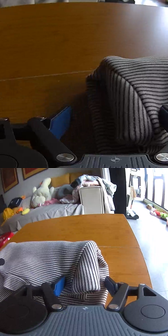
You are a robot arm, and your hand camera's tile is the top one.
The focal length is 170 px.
The distance between the camera and the surface at x=82, y=106 comes out to 19.4 centimeters.
Comparing how far the surface at x=35, y=132 and the surface at x=117, y=94 are from the camera, the farther is the surface at x=117, y=94.
The surface at x=143, y=13 has a depth from the camera of 39.6 centimeters.
In this image, the depth of the surface at x=137, y=66 is roughly 15.7 centimeters.
